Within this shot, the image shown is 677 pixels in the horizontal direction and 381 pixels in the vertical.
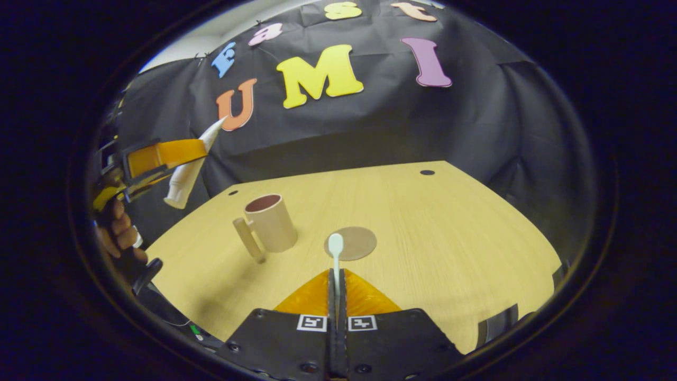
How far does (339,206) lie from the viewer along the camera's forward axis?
1.370 feet

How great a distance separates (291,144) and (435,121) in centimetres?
60.2

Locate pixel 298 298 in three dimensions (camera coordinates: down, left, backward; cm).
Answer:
(7.8, 2.8, -9.0)

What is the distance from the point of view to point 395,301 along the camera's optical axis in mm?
155

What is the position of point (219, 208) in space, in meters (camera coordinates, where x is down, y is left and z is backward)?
(0.060, 0.504, -0.573)

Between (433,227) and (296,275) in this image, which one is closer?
(296,275)

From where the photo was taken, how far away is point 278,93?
0.578 meters

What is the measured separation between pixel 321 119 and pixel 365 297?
66.6 centimetres

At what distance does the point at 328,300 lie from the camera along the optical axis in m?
0.090

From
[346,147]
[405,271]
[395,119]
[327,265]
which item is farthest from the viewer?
[346,147]

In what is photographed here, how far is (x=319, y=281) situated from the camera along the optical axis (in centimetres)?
11.9

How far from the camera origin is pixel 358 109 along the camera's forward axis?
1.817 feet

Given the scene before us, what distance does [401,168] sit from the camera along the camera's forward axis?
618mm

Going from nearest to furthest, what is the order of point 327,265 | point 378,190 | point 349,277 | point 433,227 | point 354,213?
point 349,277 < point 327,265 < point 433,227 < point 354,213 < point 378,190

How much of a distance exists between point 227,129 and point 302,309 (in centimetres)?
99.5

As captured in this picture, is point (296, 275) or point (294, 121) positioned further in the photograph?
point (294, 121)

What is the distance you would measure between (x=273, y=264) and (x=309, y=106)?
2.095 feet

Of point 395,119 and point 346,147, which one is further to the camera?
point 346,147

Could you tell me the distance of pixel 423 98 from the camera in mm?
465

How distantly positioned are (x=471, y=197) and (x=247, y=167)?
3.098ft

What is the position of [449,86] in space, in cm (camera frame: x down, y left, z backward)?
(-47.3, -42.1, -39.9)

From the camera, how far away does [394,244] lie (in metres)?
0.256

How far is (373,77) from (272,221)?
63.7 centimetres
